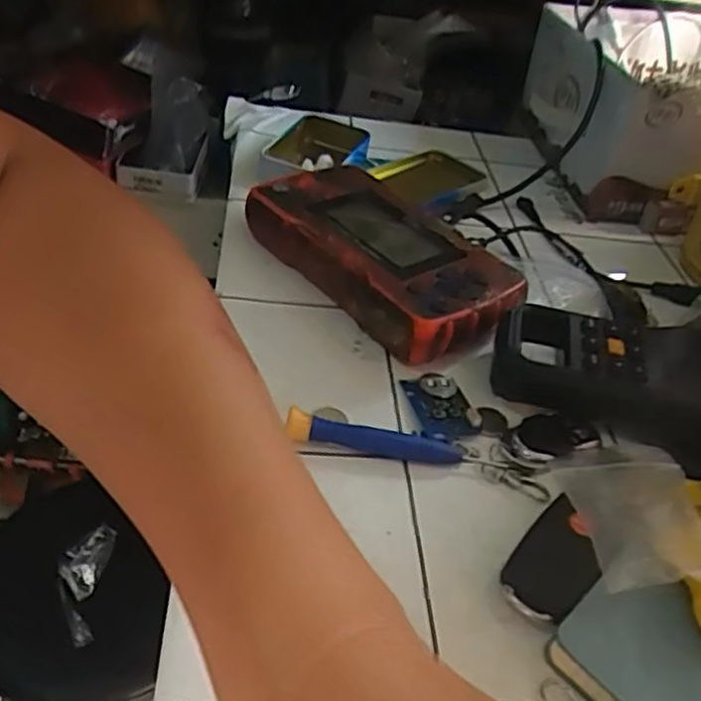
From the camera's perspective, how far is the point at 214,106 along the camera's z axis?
80.5cm

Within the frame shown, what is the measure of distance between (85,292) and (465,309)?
9.01 inches

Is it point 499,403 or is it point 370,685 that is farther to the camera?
point 499,403

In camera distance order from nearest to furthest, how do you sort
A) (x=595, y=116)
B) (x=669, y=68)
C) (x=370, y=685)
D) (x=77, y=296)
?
1. (x=370, y=685)
2. (x=77, y=296)
3. (x=595, y=116)
4. (x=669, y=68)

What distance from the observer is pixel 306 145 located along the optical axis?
59.1 cm

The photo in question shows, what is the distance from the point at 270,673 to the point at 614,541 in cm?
19.6

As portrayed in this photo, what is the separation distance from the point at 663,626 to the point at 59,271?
262 millimetres

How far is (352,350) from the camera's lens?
40.1 cm

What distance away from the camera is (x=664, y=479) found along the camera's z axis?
1.039ft

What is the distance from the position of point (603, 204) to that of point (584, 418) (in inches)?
10.09

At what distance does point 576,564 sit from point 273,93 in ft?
1.552

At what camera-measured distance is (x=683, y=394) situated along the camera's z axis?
1.152 feet

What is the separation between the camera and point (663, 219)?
21.90 inches

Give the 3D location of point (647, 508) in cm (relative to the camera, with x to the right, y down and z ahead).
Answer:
(12.5, 6.6, 29.4)

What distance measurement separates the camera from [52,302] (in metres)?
0.199

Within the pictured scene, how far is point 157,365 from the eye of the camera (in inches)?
7.25

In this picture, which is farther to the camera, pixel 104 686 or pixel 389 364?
pixel 104 686

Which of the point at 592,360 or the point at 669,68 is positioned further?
the point at 669,68

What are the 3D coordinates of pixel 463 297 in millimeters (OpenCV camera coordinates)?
(63, -30, 393)

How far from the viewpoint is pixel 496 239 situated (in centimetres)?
49.0

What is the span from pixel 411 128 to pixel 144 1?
0.391 meters

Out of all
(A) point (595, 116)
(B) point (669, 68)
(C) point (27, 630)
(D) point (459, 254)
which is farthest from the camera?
(C) point (27, 630)

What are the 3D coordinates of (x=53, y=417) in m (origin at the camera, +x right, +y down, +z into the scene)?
(-0.089, 0.020, 0.210)
